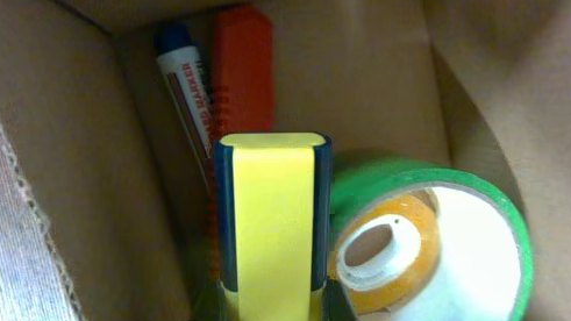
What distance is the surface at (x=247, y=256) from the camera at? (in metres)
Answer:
~0.078 m
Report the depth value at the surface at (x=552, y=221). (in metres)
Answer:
~0.138 m
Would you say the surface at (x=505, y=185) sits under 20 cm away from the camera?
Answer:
Yes
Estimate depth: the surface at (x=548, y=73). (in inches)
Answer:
~4.9 in
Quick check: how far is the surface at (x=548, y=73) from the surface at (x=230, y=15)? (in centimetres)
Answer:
~11.1 cm
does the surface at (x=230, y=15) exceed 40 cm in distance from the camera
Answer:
No
